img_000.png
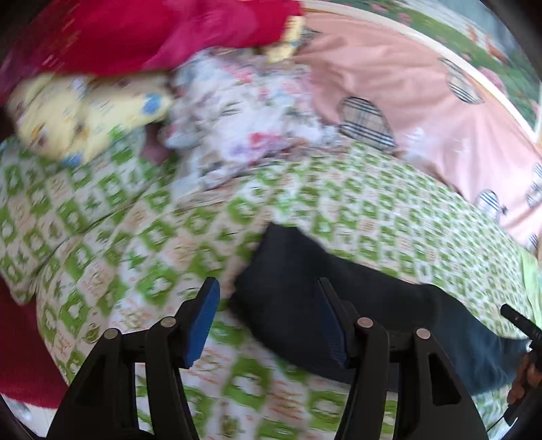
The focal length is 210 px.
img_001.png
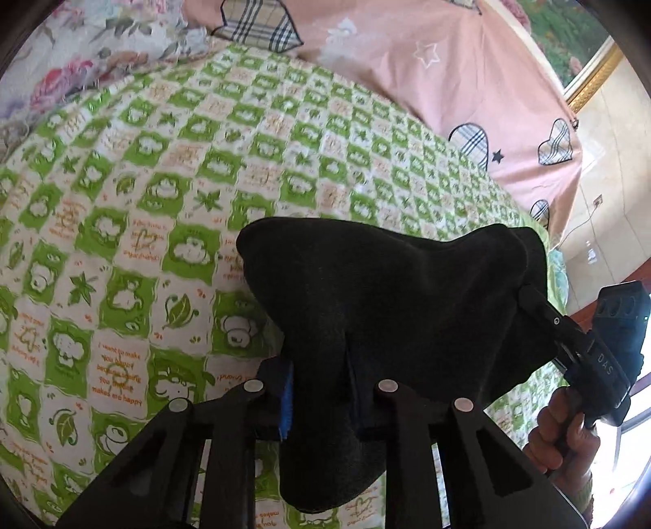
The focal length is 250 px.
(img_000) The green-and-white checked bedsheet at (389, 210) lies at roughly 36 cm from the camera.
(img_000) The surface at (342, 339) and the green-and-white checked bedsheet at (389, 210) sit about 37 cm from each other.
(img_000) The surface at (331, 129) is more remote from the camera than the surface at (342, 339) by 43 cm.
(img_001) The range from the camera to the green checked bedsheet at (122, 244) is 14 cm.
